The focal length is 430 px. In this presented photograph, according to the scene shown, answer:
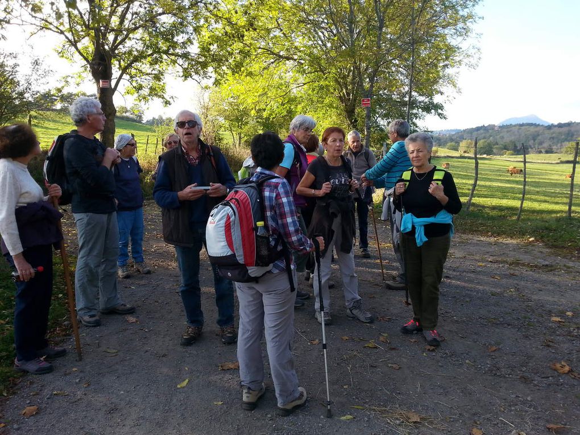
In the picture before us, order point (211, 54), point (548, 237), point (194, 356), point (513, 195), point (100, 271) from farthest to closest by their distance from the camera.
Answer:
point (513, 195) > point (211, 54) > point (548, 237) > point (100, 271) > point (194, 356)

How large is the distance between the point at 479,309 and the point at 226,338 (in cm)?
325

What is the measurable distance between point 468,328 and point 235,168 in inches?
660

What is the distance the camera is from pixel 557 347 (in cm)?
439

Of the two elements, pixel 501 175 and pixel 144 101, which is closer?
pixel 144 101

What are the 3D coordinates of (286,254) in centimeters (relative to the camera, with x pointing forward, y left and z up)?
(307, 2, -27)

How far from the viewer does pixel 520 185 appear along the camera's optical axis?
90.8 ft

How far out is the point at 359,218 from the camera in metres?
7.88

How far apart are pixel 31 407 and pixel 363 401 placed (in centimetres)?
256

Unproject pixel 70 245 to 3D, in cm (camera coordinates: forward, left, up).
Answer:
(808, 414, -54)

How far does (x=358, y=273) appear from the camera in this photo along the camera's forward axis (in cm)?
688

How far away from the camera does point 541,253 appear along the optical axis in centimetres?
816

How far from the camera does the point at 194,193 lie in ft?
12.8

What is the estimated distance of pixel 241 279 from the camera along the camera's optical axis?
9.74 feet

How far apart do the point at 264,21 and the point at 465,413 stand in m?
18.5

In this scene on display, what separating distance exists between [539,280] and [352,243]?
371cm

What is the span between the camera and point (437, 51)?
18953mm

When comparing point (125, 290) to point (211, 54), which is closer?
point (125, 290)

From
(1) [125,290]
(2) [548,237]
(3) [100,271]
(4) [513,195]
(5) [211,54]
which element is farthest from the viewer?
(4) [513,195]

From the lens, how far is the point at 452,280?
21.8ft

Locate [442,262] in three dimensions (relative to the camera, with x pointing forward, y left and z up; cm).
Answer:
(432, -155, -45)

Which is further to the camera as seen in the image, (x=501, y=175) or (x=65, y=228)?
(x=501, y=175)

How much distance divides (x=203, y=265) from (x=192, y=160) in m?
3.44
